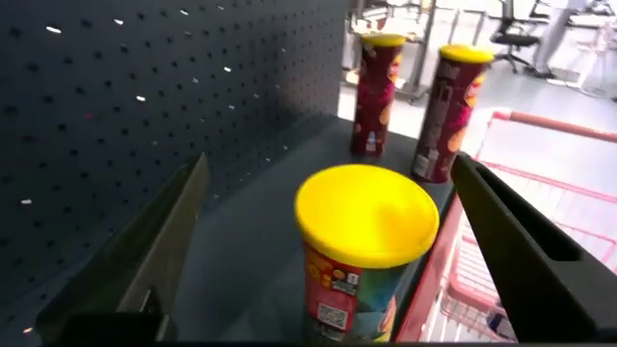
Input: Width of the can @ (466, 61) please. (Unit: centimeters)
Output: Around 5.9 centimeters across.
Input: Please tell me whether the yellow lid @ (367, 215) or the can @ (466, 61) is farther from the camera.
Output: The can is further.
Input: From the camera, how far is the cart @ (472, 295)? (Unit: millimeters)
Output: The depth is 564 millimeters.
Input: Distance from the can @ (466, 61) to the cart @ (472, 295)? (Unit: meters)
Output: Approximately 0.406 meters.
